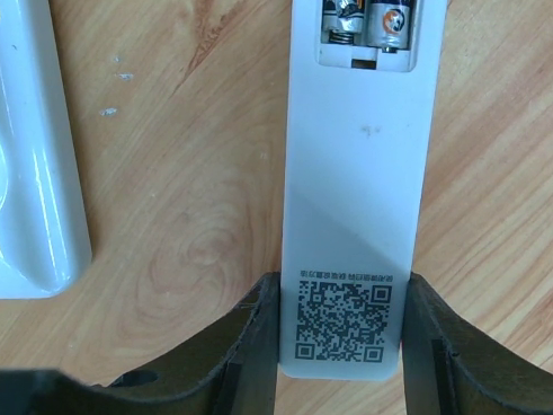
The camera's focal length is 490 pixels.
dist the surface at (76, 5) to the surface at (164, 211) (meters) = 0.058
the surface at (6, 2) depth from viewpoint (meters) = 0.120
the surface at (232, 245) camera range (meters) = 0.151
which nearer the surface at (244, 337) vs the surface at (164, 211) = surface at (244, 337)
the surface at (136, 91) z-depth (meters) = 0.140
